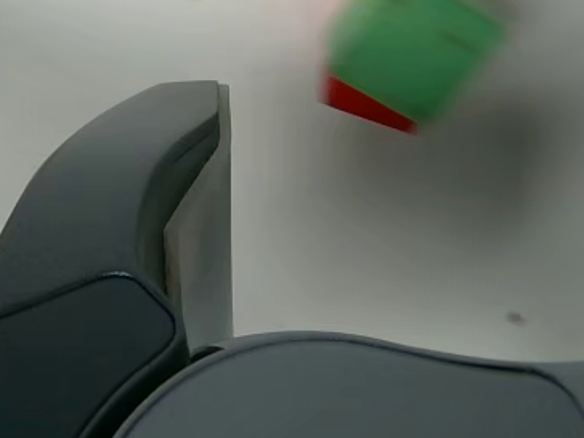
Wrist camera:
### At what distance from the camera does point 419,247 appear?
~0.328 m.

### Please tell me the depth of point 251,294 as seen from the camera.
~0.353 m.

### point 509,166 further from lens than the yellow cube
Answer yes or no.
Not in frame.

